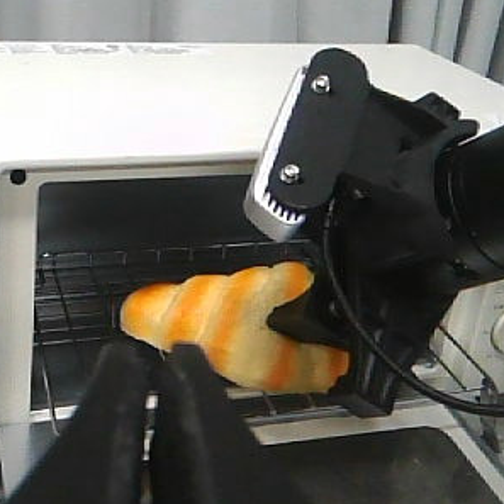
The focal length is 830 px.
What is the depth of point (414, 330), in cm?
34.5
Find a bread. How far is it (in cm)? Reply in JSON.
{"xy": [216, 311], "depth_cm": 44.2}
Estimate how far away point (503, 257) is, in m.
0.309
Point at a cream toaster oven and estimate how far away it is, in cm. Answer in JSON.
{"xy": [107, 156], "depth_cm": 38.8}
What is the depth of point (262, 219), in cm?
29.3
